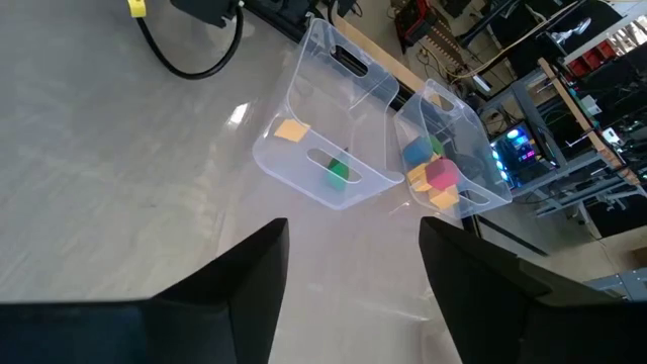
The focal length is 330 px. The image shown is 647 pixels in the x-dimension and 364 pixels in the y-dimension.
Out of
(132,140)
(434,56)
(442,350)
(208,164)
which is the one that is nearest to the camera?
(132,140)

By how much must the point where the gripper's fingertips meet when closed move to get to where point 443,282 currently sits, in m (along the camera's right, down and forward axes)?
(0.023, 0.009, -0.020)

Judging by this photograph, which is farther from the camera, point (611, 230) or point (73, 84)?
point (611, 230)

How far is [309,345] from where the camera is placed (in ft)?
0.881

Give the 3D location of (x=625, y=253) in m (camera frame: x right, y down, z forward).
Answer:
(3.653, 0.847, 3.907)

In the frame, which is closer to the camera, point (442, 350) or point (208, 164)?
point (208, 164)

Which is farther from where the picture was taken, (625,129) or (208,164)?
(625,129)

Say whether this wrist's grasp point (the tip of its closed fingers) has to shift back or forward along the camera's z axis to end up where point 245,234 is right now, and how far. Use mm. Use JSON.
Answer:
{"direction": "forward", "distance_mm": 176}

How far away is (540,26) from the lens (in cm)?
326.5

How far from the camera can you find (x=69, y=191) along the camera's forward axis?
0.221 metres

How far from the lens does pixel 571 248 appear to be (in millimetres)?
3441

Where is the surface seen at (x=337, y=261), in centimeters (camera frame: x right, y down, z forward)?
(1.6, 7.9, 33.1)

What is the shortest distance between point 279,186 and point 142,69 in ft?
0.558

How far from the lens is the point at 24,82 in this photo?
0.239m

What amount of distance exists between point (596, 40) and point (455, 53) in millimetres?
1366

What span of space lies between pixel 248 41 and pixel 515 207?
10.836 ft

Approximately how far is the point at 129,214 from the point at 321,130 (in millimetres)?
250

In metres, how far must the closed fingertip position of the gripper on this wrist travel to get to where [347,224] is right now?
0.259

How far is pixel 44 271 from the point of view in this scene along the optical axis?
193 mm

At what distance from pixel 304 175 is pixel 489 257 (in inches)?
10.21

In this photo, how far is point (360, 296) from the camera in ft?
1.069

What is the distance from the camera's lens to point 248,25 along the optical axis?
0.448 metres

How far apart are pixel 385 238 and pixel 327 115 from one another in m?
0.181

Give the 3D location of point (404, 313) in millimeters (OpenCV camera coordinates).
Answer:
(90, 141, 350)

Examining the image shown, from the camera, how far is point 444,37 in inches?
138.29

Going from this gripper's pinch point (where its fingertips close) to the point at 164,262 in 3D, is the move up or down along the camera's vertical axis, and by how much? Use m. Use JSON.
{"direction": "down", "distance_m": 0.039}

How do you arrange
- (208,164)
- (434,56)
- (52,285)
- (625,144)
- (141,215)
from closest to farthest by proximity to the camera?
(52,285) < (141,215) < (208,164) < (625,144) < (434,56)
